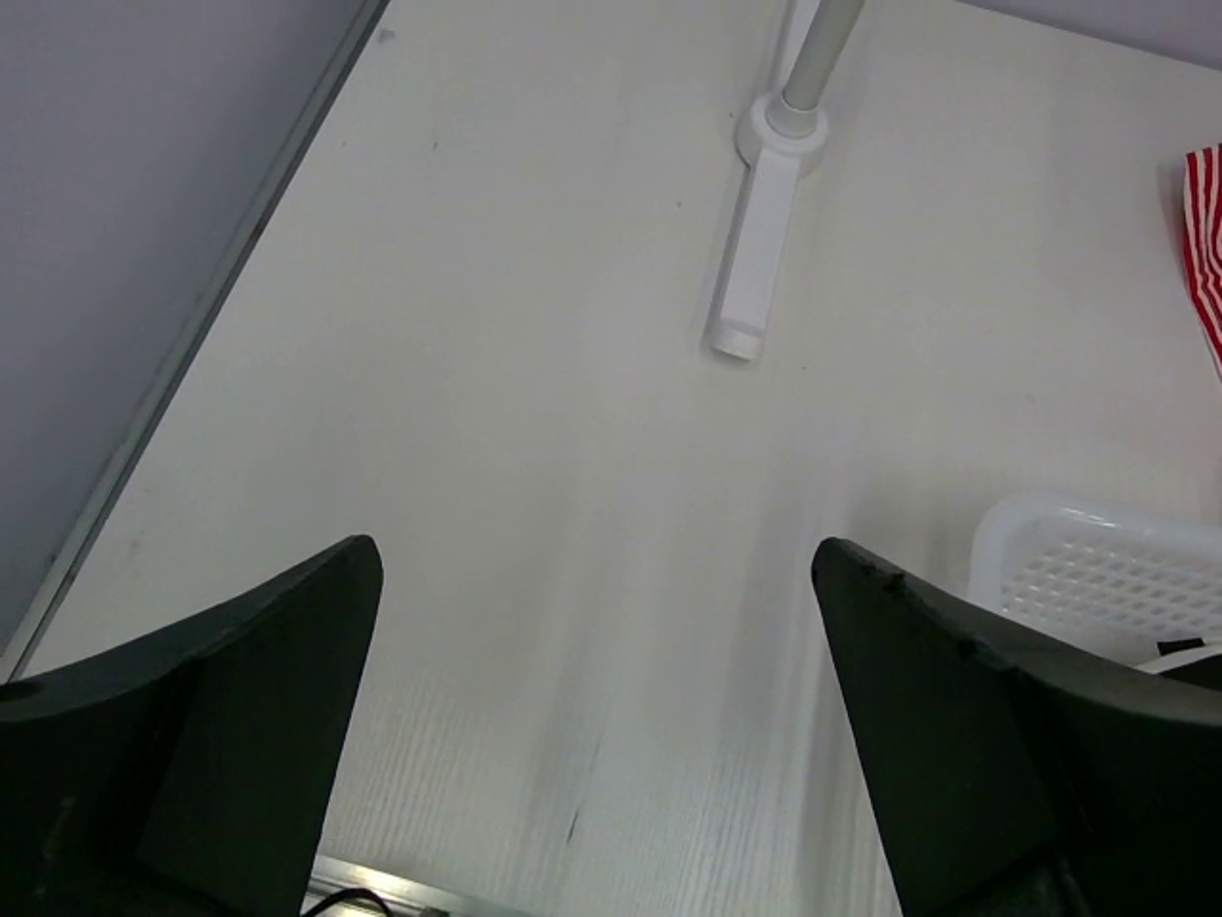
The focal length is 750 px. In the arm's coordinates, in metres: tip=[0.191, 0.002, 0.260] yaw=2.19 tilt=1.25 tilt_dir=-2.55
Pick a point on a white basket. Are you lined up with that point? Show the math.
White basket: pixel (1089, 574)
Spot straight below the gripper: (568, 683)
Error right in the image ≈ 0.250 m
Error up in the image ≈ 0.049 m
Image right, in the arm's axes = (cos(yaw), sin(yaw)) = (cos(2.19), sin(2.19)) = (-0.580, 0.814)
Image up, in the arm's axes = (-sin(yaw), cos(yaw)) = (-0.814, -0.580)
Move = error right × image right + error up × image up = 0.250 × (-0.580, 0.814) + 0.049 × (-0.814, -0.580) = (-0.185, 0.175) m
New position = tip + move = (0.191, 0.002) + (-0.185, 0.175) = (0.006, 0.177) m
Distance to move = √((-0.185)² + 0.175²) = 0.255 m
Lined up (within 0.02 m)? 0.255 ≥ 0.02, so no
